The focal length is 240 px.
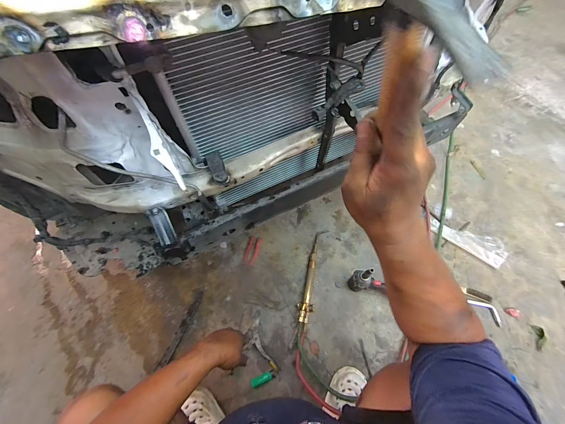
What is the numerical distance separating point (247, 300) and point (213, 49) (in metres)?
0.789

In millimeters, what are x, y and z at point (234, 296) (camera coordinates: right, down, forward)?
(-182, 320, 927)

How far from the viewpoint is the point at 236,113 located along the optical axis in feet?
1.747

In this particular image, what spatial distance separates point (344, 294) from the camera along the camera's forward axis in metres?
0.880

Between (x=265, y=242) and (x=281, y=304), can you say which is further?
(x=265, y=242)

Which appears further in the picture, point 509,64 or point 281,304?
point 509,64

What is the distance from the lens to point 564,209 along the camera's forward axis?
1.048 metres

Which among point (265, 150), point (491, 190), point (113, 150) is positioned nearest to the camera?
point (113, 150)

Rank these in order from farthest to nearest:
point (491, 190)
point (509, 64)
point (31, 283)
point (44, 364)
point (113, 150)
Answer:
point (509, 64)
point (491, 190)
point (31, 283)
point (44, 364)
point (113, 150)

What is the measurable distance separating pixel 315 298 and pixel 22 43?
0.897 meters

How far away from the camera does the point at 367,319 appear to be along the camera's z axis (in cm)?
85.1

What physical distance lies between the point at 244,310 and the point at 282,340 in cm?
16.9

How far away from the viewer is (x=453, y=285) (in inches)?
12.36

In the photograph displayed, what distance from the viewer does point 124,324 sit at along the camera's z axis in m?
0.866

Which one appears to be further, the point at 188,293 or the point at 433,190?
the point at 433,190

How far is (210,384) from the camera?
30.31 inches

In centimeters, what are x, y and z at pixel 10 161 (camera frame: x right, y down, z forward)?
(-49.8, -9.2, 44.6)

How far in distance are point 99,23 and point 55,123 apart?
0.244 metres

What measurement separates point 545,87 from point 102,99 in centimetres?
225.2

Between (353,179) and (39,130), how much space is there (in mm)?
482

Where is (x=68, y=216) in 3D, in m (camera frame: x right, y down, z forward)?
(-0.578, 0.012, 0.658)

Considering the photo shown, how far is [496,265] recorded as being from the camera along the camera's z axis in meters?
0.937

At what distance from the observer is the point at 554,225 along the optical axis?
3.367ft
